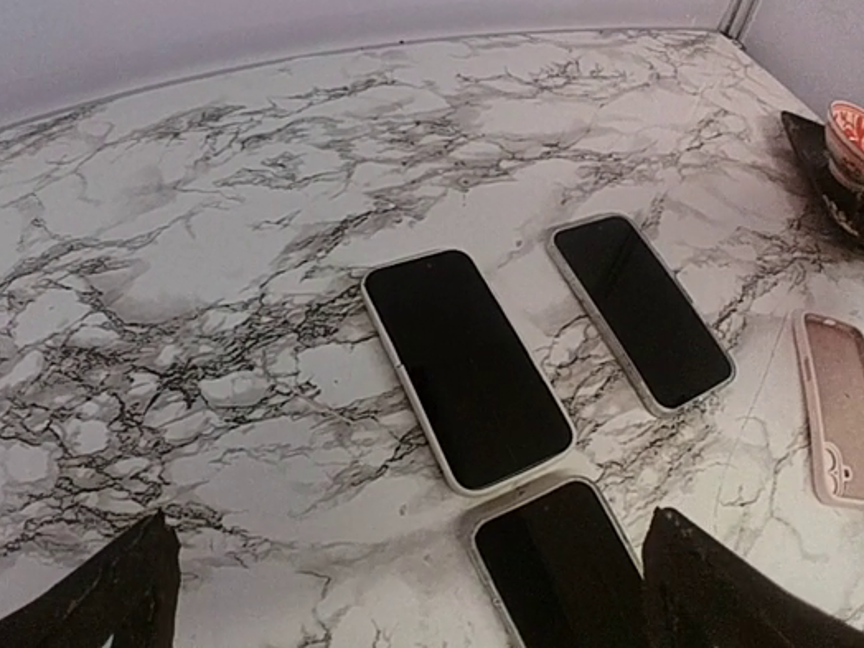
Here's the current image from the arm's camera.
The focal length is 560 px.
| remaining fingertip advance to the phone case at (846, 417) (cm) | 16.6 |
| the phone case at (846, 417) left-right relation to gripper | right |
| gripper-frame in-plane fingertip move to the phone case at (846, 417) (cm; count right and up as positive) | 31.4, -13.8 |
